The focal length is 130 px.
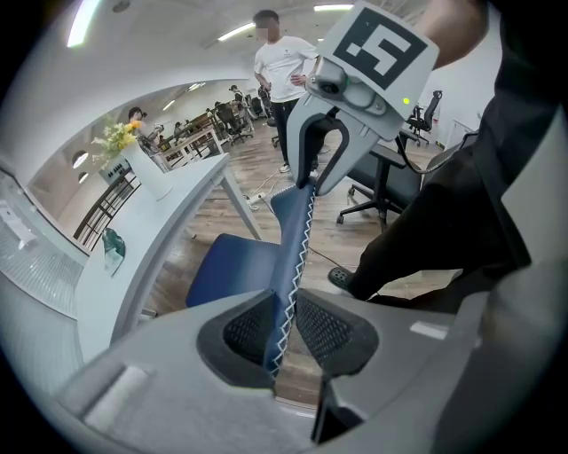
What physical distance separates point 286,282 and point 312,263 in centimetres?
85.7

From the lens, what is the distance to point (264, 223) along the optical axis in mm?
1251

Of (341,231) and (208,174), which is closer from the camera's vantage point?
(208,174)

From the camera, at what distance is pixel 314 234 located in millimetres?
1056

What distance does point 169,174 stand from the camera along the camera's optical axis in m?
0.621

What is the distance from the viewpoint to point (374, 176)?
62.9 centimetres

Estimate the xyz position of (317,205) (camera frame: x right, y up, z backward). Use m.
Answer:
(0.326, 0.186, -1.238)

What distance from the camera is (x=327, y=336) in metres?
0.062

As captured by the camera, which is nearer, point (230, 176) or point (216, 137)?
point (230, 176)

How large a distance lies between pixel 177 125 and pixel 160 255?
4.866m

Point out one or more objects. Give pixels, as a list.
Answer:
- seat (231, 271)

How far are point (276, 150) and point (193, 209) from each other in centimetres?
228.5

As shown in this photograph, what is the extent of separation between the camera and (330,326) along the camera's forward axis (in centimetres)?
6.1

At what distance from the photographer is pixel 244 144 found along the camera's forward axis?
117.82 inches

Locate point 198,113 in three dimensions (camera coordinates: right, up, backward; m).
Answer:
(-3.088, 4.062, -3.535)

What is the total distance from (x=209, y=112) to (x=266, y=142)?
3089 millimetres

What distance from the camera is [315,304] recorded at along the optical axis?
0.079 meters

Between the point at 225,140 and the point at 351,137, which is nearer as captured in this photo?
the point at 351,137
